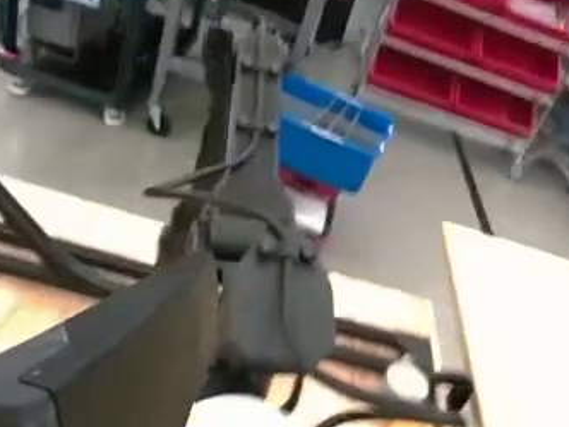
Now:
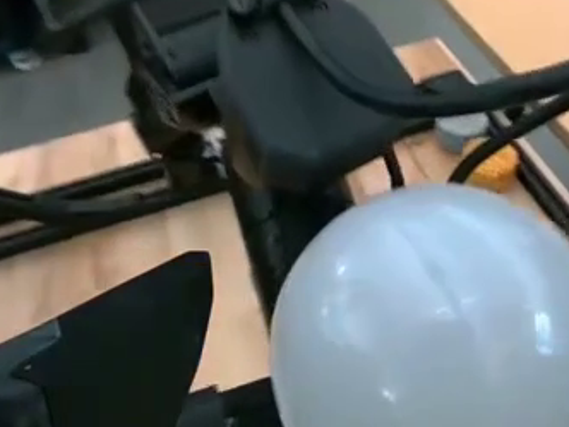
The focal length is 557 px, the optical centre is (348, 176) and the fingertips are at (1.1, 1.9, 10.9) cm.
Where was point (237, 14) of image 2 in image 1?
[262, 250]
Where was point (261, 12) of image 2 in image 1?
[275, 255]
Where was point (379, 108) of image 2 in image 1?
[293, 354]
